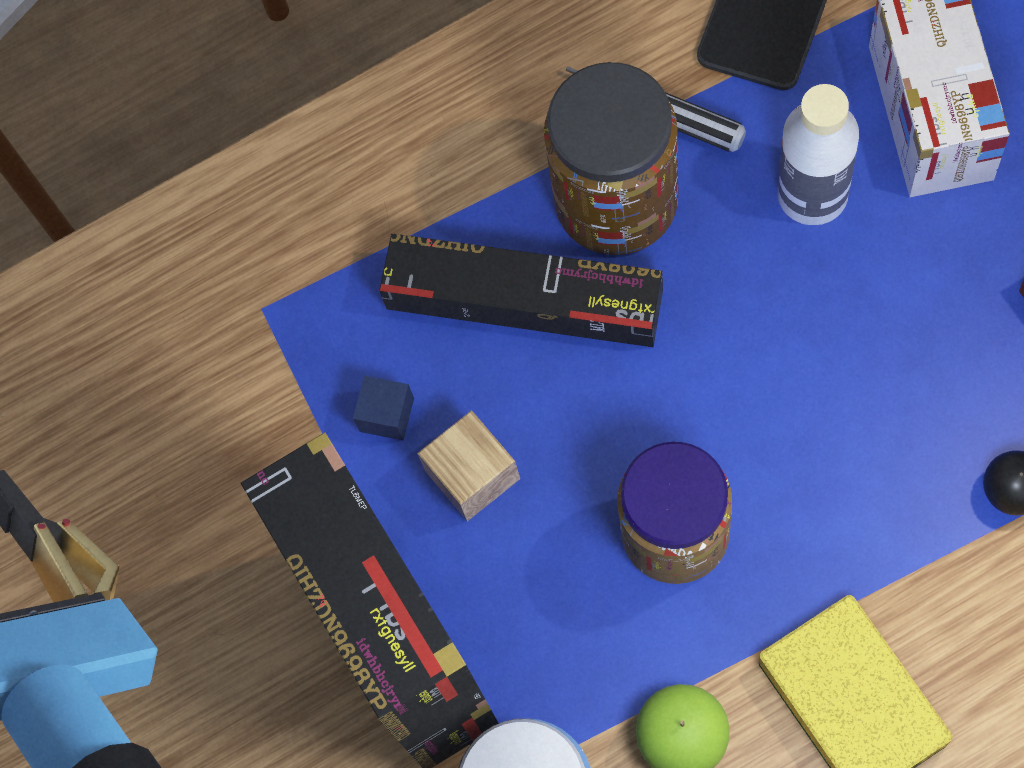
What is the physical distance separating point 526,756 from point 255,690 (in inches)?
8.72

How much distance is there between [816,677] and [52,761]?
0.529 meters

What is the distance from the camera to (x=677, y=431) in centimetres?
143.0

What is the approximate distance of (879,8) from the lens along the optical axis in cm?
143.8

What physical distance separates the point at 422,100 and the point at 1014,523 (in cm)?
51.4

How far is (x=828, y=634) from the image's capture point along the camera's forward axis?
1.349m

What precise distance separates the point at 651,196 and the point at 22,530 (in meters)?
0.473

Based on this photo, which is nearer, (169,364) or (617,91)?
(617,91)

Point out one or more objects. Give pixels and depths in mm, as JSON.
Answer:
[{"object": "jar", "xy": [675, 512], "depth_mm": 1304}, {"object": "sponge", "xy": [853, 692], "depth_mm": 1336}]

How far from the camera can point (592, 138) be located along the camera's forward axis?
4.435ft

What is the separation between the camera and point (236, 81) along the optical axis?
2.537m

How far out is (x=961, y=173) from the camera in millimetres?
1444

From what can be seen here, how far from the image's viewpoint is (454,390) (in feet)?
4.764

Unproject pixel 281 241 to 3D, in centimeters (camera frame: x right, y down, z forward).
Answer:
(-16.4, -10.2, 149.8)

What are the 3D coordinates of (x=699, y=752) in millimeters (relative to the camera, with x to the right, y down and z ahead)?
(117, 230, 1312)

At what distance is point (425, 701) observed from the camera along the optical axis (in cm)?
119.2

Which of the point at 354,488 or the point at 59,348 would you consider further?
the point at 59,348

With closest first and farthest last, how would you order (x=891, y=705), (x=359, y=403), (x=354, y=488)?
(x=354, y=488) → (x=891, y=705) → (x=359, y=403)
